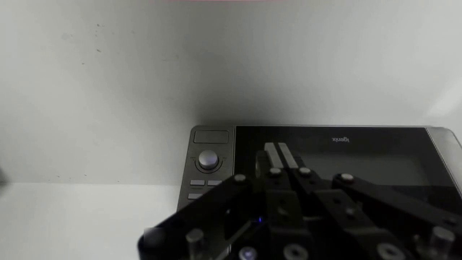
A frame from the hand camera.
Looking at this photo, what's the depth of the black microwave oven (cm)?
38.0 centimeters
